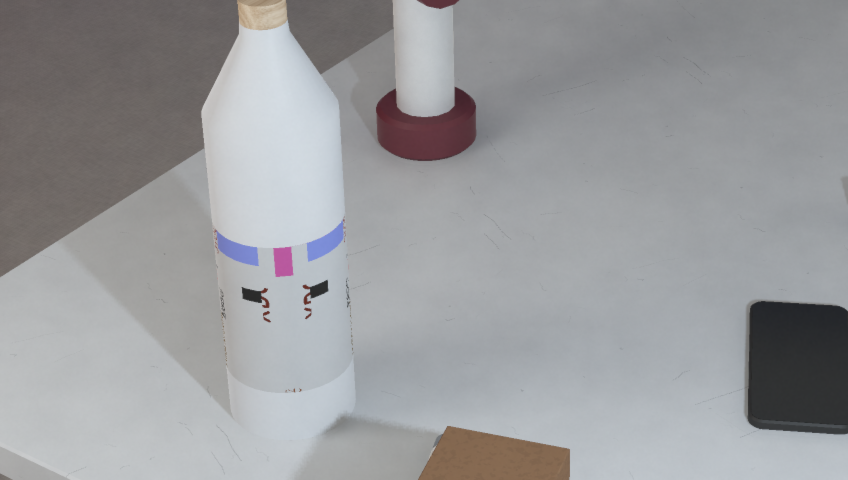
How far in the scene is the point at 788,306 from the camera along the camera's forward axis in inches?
56.47

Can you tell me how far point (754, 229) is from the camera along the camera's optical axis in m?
1.543

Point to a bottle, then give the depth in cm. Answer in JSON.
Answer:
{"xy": [279, 232], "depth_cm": 124.0}

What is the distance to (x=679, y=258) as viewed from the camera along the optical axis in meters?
1.510

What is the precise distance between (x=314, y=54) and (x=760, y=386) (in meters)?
2.134

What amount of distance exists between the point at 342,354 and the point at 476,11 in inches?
26.23

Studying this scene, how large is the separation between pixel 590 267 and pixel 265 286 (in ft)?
1.095

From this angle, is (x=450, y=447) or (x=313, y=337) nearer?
(x=450, y=447)

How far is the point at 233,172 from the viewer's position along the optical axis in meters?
1.223

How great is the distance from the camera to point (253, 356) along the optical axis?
129.6cm

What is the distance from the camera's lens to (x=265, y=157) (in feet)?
3.972

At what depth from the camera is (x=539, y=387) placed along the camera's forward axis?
1.371 m

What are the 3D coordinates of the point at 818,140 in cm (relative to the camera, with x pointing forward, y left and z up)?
(166.3, -33.8, 8.5)

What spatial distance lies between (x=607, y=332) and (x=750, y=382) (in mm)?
121

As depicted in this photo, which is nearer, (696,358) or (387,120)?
(696,358)

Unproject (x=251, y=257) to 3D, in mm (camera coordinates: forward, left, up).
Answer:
(1253, 111, -11)

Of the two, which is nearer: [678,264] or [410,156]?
[678,264]

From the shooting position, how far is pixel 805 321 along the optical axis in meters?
1.417
